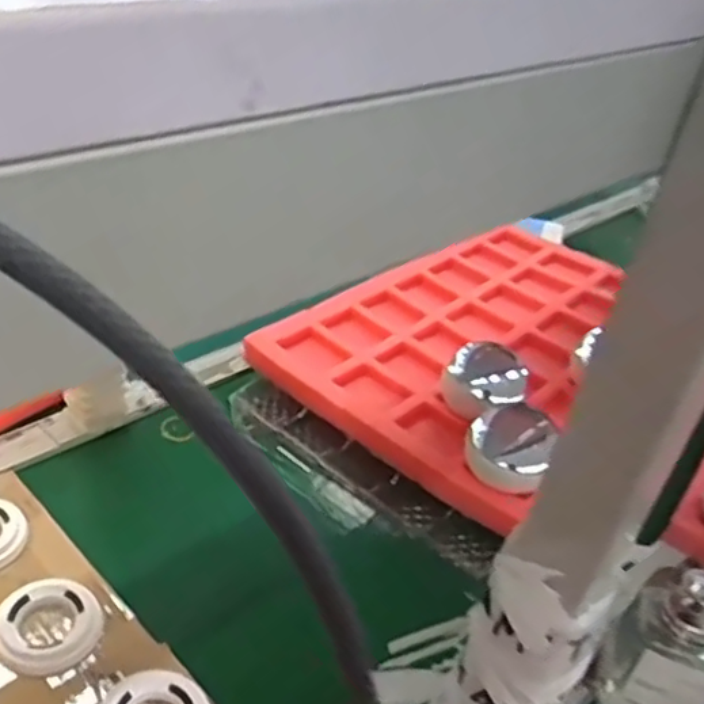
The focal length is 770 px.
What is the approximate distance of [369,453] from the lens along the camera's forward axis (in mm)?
713

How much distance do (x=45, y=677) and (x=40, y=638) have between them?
0.029 metres

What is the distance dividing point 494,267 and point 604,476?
68.8 cm

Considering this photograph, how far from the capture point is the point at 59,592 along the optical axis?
0.526m

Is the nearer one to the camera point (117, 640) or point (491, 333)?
point (117, 640)

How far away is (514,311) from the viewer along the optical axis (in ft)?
3.099

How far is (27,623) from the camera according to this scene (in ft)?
1.659

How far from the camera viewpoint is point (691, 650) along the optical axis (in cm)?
48.5

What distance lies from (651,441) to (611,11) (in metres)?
0.165

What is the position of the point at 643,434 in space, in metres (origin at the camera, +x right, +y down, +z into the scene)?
(0.118, 0.034, 0.325)

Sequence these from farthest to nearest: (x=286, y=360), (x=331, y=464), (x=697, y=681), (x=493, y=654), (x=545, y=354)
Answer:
(x=545, y=354)
(x=286, y=360)
(x=331, y=464)
(x=697, y=681)
(x=493, y=654)

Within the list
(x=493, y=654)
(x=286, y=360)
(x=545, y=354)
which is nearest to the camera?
(x=493, y=654)

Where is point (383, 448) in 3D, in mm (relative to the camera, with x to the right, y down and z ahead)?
(27, 88, 703)

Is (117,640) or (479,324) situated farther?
(479,324)

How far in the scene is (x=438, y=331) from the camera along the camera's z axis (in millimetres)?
875

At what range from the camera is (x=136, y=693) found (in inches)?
18.62

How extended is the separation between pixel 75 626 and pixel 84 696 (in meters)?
0.050

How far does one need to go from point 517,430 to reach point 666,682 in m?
0.216

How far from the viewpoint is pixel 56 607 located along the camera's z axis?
52.3cm

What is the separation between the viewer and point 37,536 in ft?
1.901

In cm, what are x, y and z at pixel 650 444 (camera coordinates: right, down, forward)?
(12.0, 3.8, 32.4)

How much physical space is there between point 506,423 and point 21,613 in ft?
1.299

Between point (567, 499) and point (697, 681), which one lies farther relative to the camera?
point (697, 681)
